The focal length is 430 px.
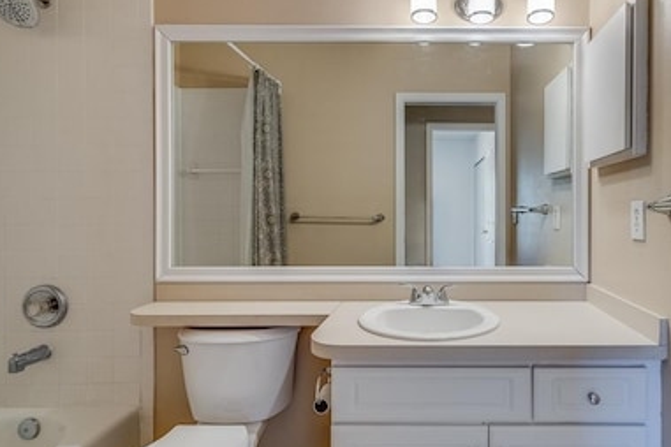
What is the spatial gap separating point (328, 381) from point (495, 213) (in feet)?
2.90

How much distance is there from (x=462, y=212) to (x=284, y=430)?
113 centimetres

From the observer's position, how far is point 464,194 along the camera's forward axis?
65.3 inches

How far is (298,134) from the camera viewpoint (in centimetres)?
179

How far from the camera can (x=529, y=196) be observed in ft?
5.29

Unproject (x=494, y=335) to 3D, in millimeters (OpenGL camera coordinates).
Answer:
(458, -318, -1164)

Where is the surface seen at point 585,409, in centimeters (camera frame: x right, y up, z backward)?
(66, -49, -103)

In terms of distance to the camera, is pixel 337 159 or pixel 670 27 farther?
pixel 337 159

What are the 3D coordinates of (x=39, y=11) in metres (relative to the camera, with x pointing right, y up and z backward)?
(-1.08, 0.81, -1.92)

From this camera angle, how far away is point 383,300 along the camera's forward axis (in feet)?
5.60

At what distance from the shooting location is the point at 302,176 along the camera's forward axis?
1.79 metres

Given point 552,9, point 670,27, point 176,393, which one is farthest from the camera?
point 176,393

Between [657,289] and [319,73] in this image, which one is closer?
[657,289]

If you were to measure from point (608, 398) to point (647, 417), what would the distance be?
11 centimetres

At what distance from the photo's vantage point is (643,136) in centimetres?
105

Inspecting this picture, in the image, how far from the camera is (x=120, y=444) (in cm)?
180

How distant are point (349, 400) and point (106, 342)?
1.18 metres

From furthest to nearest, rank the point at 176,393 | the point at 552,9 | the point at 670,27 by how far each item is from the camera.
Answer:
the point at 176,393
the point at 552,9
the point at 670,27

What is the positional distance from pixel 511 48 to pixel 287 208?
1092mm

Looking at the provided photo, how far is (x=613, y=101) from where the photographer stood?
45.4 inches

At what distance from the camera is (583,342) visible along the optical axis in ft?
3.41

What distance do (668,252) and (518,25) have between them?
106 centimetres
